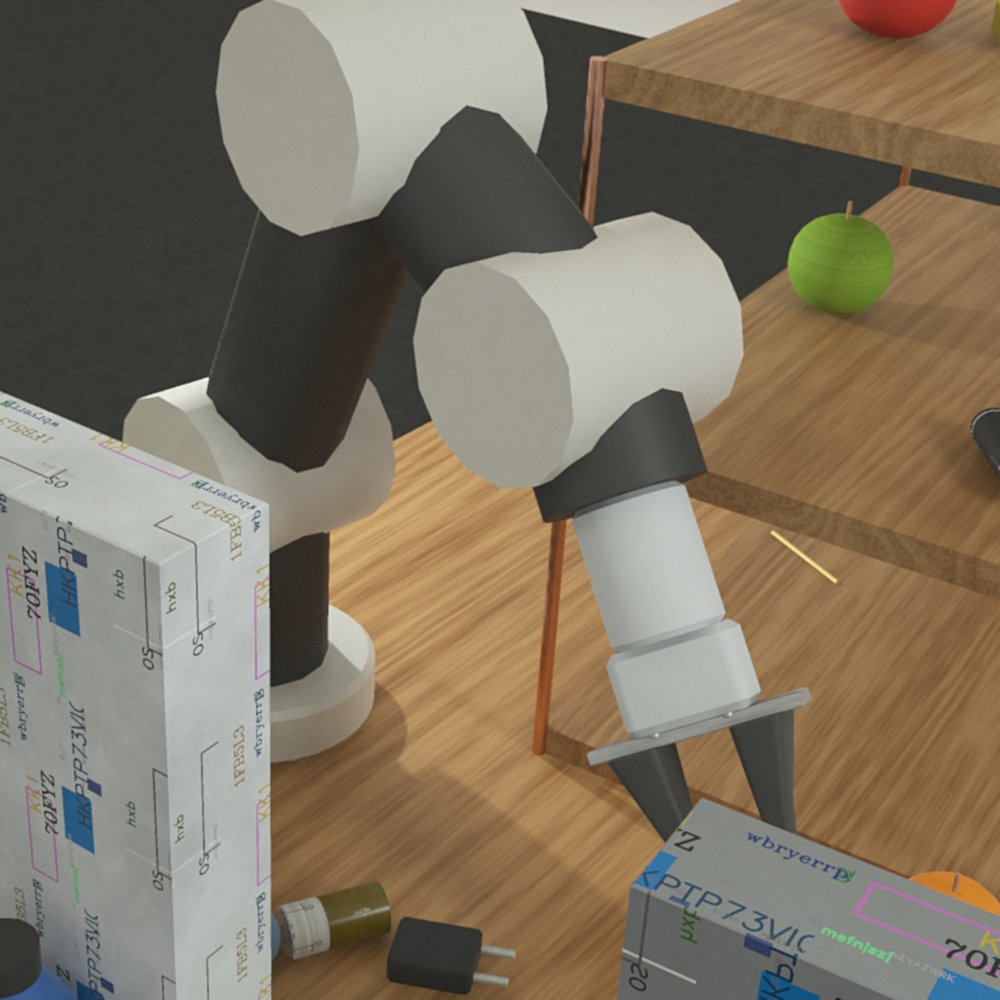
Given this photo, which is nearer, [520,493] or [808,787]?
[808,787]

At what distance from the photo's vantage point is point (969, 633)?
1107mm

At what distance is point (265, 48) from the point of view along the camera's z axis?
752 mm

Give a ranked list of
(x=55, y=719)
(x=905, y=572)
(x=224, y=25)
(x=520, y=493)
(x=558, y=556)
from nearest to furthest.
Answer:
1. (x=55, y=719)
2. (x=558, y=556)
3. (x=905, y=572)
4. (x=520, y=493)
5. (x=224, y=25)

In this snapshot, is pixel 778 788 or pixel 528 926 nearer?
pixel 778 788

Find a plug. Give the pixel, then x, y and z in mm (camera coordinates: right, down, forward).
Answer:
[440,956], at (-28, 214, 833)

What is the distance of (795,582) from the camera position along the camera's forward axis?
1149 mm

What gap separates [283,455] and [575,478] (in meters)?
0.206

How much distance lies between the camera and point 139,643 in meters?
0.600

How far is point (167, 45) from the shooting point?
538.4 centimetres

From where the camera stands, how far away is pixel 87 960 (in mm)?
698

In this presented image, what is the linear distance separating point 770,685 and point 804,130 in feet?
1.257

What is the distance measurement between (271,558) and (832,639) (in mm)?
363

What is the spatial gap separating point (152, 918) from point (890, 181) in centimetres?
427.0

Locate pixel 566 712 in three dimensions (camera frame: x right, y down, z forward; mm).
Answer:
(38, 121, 1008)

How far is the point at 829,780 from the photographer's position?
96.8cm

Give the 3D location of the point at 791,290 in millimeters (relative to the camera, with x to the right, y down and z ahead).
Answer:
(178, -128, 1085)

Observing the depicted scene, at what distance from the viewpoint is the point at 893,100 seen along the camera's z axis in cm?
78.1
